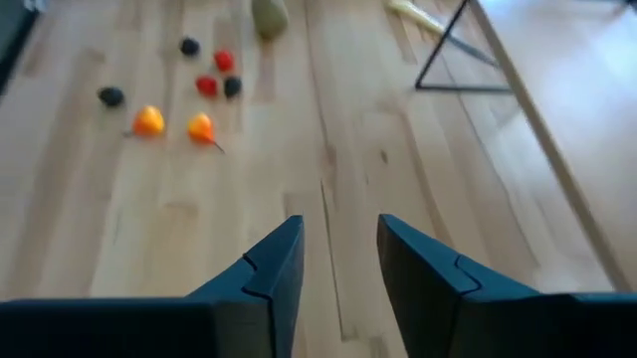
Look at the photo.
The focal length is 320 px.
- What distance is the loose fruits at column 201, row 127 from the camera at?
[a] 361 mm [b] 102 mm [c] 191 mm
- [a] 361 mm
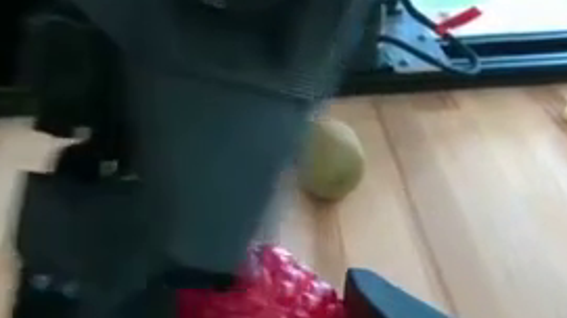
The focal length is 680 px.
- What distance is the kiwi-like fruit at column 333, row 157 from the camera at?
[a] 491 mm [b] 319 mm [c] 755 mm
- [a] 491 mm
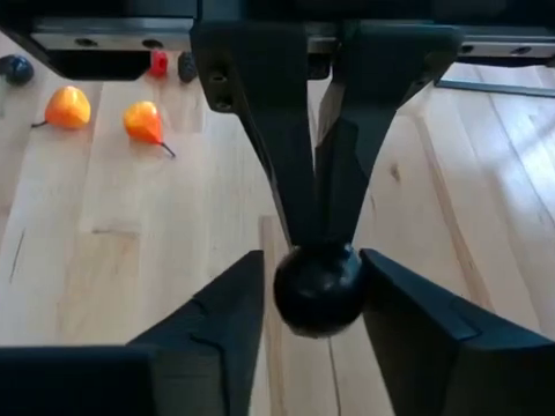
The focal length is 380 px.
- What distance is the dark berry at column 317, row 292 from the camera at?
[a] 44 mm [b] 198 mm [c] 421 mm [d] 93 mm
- [d] 93 mm
